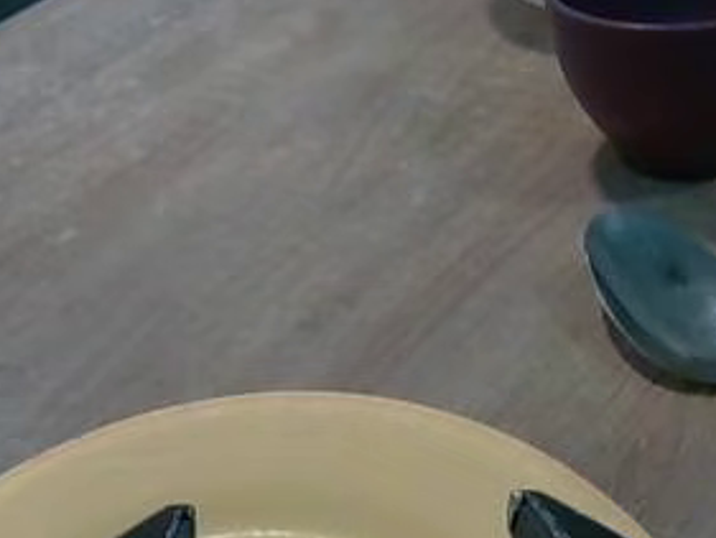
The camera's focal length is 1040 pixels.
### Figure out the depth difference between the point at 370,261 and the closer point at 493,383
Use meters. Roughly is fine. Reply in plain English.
Measured from the camera, the point at 370,261 sits behind the point at 493,383 by 0.06 m.

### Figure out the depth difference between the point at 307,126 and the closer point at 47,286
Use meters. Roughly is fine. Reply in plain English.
Measured from the camera, the point at 307,126 sits behind the point at 47,286 by 0.06 m.

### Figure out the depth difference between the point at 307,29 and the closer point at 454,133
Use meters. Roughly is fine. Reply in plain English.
Measured from the camera, the point at 307,29 sits behind the point at 454,133 by 0.11 m.

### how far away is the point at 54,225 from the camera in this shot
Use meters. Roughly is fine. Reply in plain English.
The photo places the point at 54,225 at a depth of 0.41 m.

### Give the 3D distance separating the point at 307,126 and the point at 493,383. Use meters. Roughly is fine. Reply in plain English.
The real-world distance between the point at 307,126 and the point at 493,383 is approximately 0.19 m.

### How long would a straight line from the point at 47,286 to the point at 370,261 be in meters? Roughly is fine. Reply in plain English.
Straight-line distance, the point at 47,286 to the point at 370,261: 0.12 m.

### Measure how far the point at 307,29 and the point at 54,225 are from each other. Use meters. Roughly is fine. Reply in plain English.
The estimated distance from the point at 54,225 to the point at 307,29 is 0.18 m.

